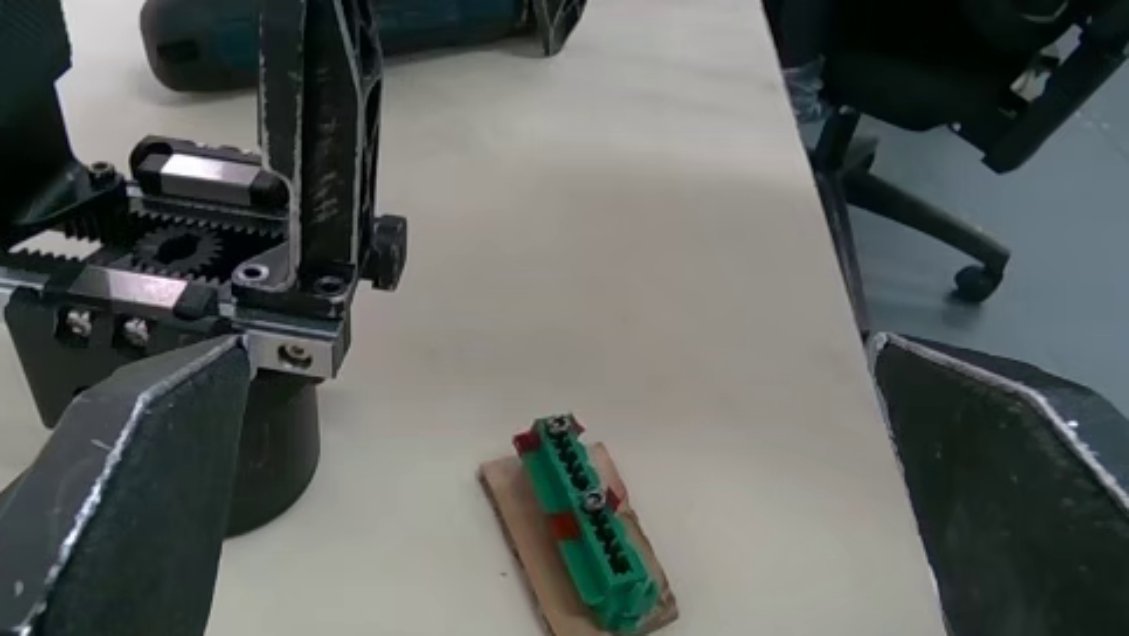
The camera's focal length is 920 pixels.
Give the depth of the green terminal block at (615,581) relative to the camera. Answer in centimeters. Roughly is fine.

~18 cm

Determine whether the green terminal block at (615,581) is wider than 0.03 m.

no

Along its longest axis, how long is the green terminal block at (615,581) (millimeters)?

~48 mm

